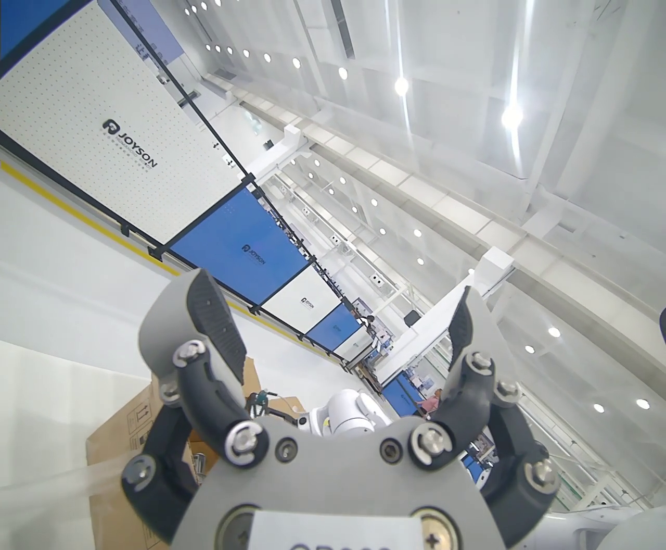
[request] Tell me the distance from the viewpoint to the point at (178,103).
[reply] 1730 millimeters
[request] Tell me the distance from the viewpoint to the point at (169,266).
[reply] 2354 millimeters
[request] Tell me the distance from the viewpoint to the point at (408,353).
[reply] 7623 millimeters
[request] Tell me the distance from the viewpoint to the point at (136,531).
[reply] 279 millimeters
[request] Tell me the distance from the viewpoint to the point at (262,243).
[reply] 2916 millimeters
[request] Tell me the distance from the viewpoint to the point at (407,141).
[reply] 9391 millimeters
